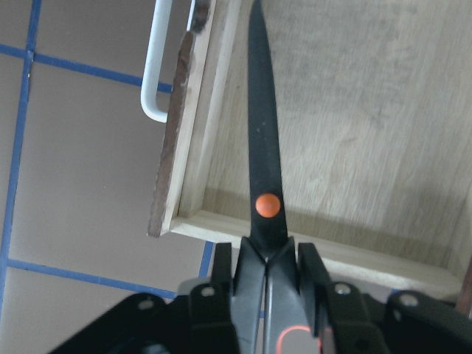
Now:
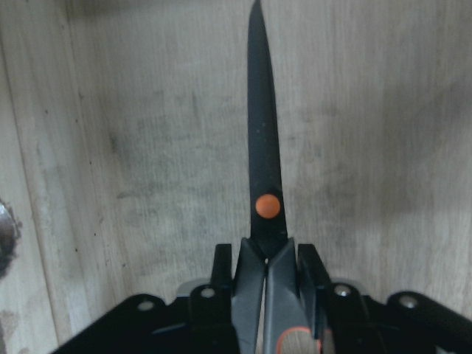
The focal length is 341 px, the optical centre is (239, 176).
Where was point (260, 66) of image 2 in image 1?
moved
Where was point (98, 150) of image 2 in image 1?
hidden
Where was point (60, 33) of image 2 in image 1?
out of view
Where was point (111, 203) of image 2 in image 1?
hidden
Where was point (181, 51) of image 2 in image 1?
out of view
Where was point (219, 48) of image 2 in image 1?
out of view
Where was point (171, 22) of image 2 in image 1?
out of view
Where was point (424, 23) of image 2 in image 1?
out of view
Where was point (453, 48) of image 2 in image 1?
out of view
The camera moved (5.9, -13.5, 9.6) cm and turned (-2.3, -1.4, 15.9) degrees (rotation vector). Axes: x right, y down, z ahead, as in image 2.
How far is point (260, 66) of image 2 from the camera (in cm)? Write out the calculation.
Match in image 1: it moved, so can't triangulate
Estimated depth ≈ 14.2 cm
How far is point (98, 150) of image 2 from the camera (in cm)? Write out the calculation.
Match in image 1: hidden, so can't triangulate
Estimated depth ≈ 19.0 cm
